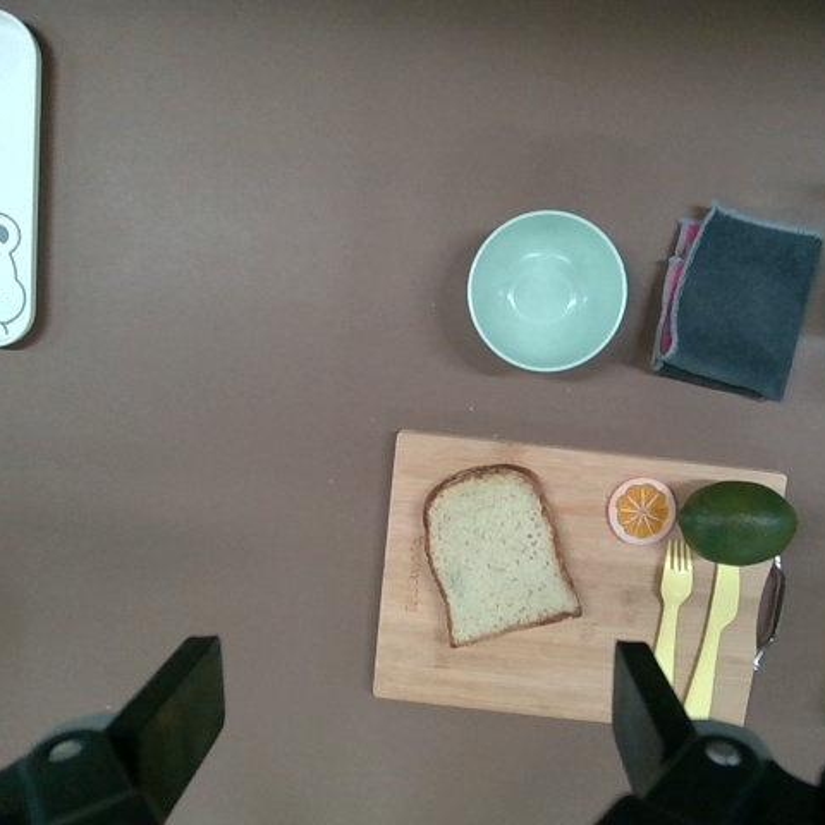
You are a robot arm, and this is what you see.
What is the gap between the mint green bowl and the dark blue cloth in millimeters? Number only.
37
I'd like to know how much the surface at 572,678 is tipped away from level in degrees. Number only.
2
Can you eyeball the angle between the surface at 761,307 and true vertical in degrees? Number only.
83
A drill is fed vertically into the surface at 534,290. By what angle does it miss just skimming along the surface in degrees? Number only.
85
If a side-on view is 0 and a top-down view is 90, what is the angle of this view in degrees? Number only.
82
